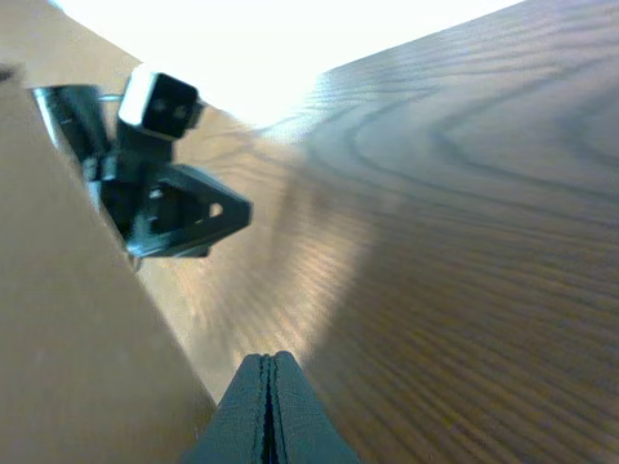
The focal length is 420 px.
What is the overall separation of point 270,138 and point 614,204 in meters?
0.436

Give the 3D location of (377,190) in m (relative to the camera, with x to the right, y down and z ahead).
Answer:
(0.051, -0.032, 0.325)

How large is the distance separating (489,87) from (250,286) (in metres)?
0.274

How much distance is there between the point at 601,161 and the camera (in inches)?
7.92

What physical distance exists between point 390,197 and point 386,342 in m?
0.107

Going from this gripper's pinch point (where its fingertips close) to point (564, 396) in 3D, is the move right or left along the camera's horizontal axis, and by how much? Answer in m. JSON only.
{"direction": "right", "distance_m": 0.108}

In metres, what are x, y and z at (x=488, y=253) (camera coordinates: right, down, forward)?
(0.092, 0.011, 0.227)

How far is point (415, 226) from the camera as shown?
277 mm

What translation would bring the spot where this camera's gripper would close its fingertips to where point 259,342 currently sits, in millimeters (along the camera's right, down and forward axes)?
(-35, 63, 273)

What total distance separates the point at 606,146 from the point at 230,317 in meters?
0.344

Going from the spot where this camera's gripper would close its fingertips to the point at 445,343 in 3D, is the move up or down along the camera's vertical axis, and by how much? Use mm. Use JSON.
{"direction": "down", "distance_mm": 23}

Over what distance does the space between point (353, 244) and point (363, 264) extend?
2.4 centimetres

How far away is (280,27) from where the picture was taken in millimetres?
504

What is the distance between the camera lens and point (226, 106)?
33.83 inches

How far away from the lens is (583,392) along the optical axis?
16.8cm

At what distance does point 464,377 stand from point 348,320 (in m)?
0.094

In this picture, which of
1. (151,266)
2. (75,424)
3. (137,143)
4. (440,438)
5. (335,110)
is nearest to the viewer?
(75,424)

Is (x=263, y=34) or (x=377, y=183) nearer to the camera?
(x=377, y=183)

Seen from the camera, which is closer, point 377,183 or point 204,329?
point 377,183

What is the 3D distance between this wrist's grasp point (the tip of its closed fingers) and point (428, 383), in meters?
0.151

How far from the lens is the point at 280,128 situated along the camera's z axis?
0.551 metres

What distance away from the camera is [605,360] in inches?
6.61

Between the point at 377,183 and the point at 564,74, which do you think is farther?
the point at 377,183

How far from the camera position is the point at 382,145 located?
346mm

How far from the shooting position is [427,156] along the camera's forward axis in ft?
0.976

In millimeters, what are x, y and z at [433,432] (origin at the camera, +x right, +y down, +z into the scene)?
(59, 97, 207)

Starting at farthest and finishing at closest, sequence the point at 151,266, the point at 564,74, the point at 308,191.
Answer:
the point at 151,266, the point at 308,191, the point at 564,74
